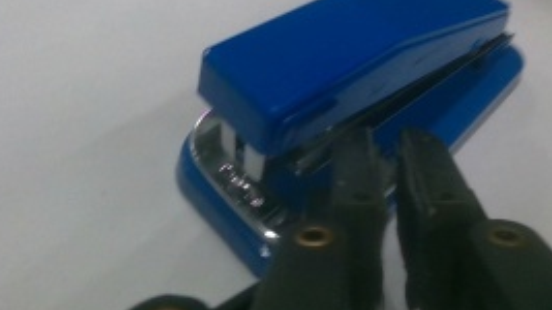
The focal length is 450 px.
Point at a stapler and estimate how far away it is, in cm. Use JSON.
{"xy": [391, 58], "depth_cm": 10.4}
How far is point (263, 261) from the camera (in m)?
0.114
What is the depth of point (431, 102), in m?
0.144
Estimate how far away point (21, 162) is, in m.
0.127
